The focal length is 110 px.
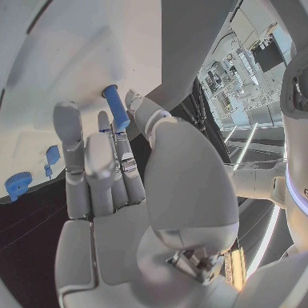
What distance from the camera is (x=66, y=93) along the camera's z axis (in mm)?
72

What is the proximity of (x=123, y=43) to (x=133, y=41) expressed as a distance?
0.012m

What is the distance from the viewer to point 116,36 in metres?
0.064

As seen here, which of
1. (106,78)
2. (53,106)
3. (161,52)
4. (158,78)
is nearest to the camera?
(53,106)

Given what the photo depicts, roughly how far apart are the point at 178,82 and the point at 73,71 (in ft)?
0.883

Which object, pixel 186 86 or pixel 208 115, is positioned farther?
pixel 208 115

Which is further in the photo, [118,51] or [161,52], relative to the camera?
[161,52]

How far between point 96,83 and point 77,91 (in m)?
0.022

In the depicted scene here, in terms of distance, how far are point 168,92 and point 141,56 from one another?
0.665 feet

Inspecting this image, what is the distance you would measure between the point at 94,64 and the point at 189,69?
23.6 centimetres

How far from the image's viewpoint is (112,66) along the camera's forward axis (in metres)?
0.090

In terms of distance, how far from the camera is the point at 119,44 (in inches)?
2.85

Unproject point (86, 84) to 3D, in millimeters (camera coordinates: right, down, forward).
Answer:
(-67, -54, 84)

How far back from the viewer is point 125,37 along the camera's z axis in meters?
0.069

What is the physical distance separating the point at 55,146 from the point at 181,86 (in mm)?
350

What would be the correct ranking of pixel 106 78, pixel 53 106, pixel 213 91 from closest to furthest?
pixel 53 106 < pixel 106 78 < pixel 213 91

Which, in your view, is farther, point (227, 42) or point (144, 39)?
point (227, 42)

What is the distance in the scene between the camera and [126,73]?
113 mm

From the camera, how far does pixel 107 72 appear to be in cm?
9.2

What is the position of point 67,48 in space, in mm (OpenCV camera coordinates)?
(-59, -56, 43)

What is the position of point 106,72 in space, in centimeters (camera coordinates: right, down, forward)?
(-4.9, -6.7, 9.1)

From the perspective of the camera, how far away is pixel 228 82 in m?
2.678

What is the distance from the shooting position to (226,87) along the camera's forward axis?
2.828m
